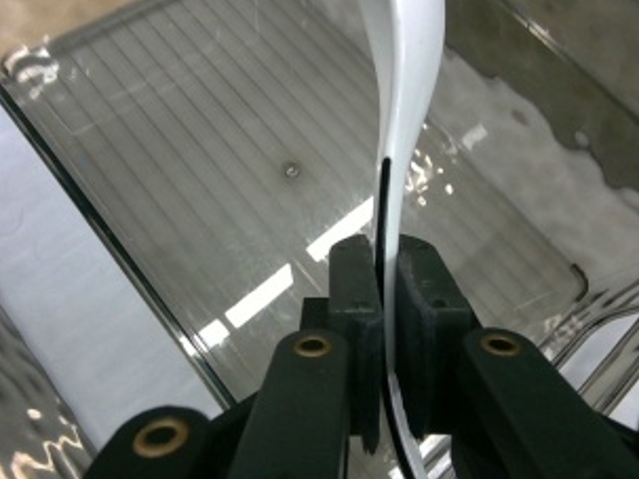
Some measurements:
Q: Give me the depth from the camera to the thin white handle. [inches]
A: The z-distance from the camera to the thin white handle is 3.5 inches.
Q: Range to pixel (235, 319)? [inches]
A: The range from the camera to pixel (235, 319) is 7.3 inches.
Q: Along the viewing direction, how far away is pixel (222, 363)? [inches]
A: The distance from the camera to pixel (222, 363) comes out to 7.0 inches.
